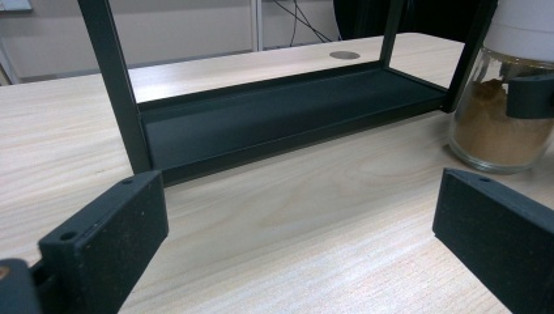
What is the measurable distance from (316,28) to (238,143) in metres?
1.52

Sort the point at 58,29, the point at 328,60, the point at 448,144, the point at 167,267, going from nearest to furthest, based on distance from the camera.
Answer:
the point at 167,267 → the point at 448,144 → the point at 328,60 → the point at 58,29

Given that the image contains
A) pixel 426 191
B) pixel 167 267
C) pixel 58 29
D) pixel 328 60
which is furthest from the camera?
pixel 58 29

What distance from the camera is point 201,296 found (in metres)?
0.11

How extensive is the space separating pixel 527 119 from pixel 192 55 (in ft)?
4.60

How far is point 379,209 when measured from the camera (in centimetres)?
14.4

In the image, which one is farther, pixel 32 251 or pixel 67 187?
pixel 67 187

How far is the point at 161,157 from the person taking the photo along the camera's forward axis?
170 millimetres

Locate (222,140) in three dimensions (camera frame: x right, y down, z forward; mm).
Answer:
(-36, -11, 186)

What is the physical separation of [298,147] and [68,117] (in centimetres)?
19.8

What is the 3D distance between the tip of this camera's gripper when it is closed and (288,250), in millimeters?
35

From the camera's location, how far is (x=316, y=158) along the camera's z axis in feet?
0.59

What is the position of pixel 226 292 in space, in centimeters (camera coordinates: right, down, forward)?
(-1.9, 5.2, 10.9)

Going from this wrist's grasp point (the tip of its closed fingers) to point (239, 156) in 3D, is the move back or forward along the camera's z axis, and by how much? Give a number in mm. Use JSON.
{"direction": "forward", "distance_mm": 56}

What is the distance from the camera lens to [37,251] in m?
0.13

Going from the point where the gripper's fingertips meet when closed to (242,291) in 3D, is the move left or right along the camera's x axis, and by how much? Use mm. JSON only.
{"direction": "left", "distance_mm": 23}

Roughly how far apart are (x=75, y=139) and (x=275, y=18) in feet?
4.57

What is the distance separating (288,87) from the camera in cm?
25.8

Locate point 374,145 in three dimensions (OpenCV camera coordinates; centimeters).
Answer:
(6.6, -0.8, 19.2)

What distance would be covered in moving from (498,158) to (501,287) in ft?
0.45

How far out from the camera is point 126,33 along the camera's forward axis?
121.4 centimetres

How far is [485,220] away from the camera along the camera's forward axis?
64 mm

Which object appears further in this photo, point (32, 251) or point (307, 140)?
point (307, 140)

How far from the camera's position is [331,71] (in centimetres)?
27.4

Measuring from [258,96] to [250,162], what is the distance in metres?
0.08

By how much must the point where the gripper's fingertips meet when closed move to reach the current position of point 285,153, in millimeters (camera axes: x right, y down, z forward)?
(-4, -10, 71)
